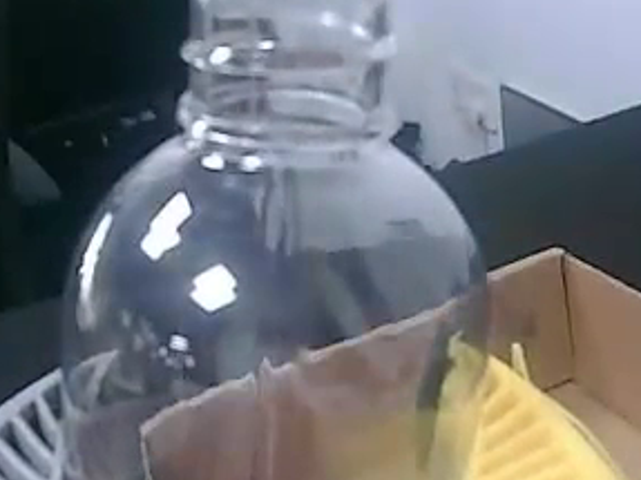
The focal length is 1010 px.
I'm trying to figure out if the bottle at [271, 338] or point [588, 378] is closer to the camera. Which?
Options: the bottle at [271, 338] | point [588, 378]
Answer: the bottle at [271, 338]
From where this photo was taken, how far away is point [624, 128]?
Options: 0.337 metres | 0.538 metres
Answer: 0.538 metres
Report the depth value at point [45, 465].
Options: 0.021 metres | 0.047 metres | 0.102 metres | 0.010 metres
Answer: 0.102 metres
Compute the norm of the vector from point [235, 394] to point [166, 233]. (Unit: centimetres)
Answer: 1.7 centimetres
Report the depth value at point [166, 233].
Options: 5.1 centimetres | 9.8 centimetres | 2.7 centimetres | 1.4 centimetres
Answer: 9.8 centimetres
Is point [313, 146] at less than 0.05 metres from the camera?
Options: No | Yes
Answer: No
